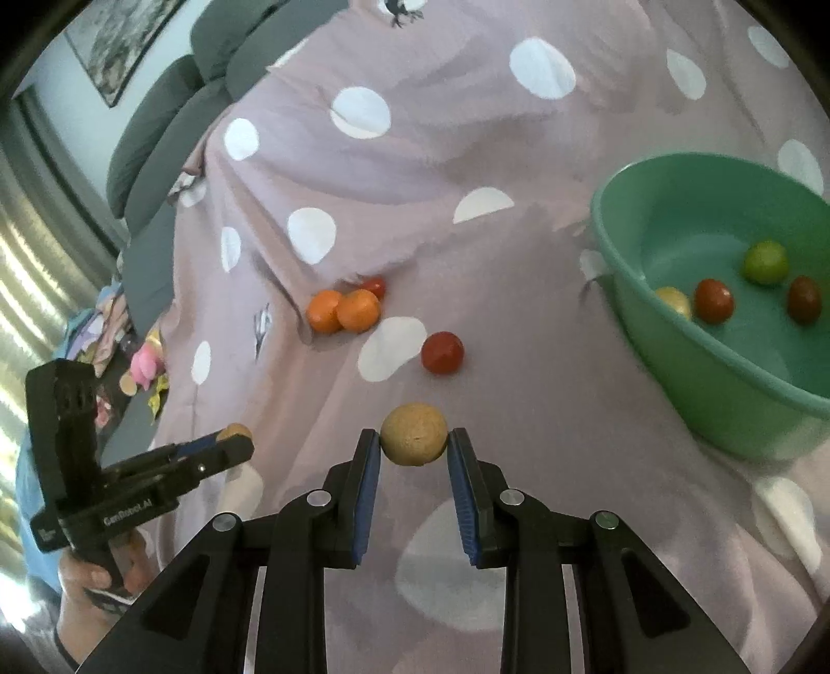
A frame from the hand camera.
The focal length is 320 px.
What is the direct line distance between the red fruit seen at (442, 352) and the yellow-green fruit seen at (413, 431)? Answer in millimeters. ~99mm
